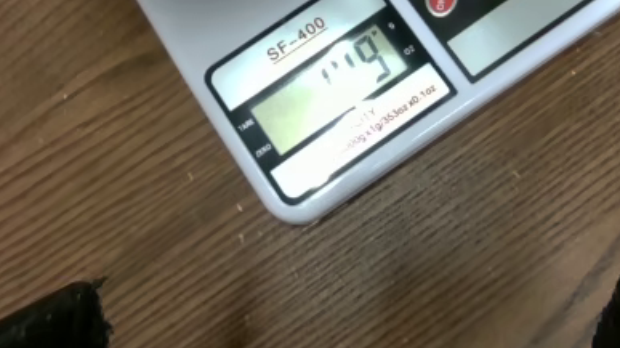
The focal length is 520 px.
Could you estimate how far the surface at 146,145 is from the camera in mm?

205

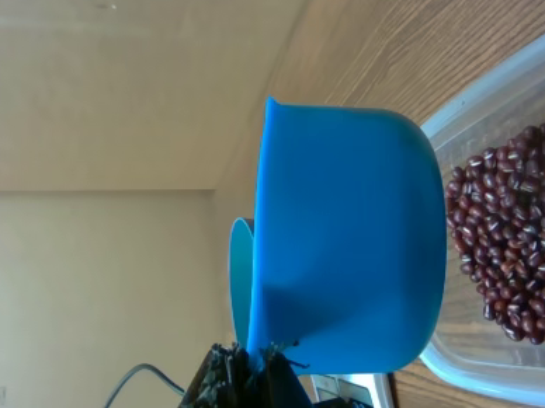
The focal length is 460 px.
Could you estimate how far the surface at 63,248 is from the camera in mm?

1096

